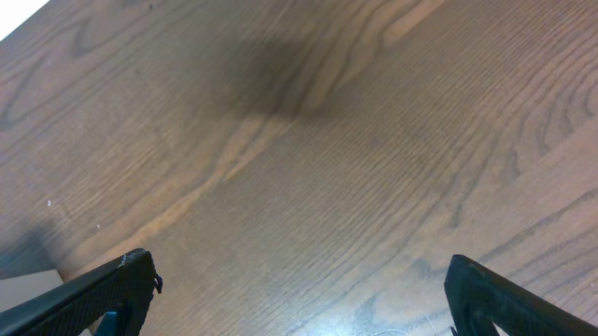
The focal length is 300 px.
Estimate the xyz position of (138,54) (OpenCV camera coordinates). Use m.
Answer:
(-0.190, -0.136, 0.364)

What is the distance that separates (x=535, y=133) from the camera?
0.287 metres

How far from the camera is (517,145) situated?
0.288 m

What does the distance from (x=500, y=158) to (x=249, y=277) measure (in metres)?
0.272

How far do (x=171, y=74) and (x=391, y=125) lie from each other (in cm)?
25.6

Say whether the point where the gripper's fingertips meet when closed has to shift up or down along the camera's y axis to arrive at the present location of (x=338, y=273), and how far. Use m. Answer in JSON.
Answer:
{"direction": "down", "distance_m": 0.068}

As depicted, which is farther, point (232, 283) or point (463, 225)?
point (232, 283)

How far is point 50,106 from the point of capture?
371 mm

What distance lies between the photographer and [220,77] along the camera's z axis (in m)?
0.343

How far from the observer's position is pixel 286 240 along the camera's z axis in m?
0.305

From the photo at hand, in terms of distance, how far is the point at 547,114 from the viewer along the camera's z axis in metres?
0.288

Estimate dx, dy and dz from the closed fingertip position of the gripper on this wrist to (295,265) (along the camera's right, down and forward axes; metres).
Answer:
(0.000, 0.063, 0.206)

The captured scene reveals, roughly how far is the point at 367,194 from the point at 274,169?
0.323 feet

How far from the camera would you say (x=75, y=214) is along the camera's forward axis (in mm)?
344

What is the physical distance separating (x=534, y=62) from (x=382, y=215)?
0.701 ft

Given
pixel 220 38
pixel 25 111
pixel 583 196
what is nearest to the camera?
pixel 583 196

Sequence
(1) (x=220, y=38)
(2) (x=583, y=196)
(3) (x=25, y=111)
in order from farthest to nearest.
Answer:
(3) (x=25, y=111)
(1) (x=220, y=38)
(2) (x=583, y=196)

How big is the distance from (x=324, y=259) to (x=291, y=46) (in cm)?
23.2

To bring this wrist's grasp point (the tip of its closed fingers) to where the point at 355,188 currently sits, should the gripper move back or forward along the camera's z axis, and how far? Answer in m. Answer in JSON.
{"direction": "forward", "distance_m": 0.209}

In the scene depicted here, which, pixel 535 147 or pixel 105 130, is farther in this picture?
pixel 105 130

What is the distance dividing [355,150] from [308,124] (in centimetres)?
5.6

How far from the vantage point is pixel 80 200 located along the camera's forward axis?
13.60 inches

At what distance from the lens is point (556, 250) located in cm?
27.0

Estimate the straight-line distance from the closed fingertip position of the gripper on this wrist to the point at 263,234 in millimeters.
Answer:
220

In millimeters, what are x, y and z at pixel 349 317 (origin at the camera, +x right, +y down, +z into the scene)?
(51, 144, 286)

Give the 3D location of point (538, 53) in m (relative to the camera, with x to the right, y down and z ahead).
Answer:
(0.240, -0.112, 0.297)

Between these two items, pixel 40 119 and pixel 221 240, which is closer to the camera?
pixel 221 240
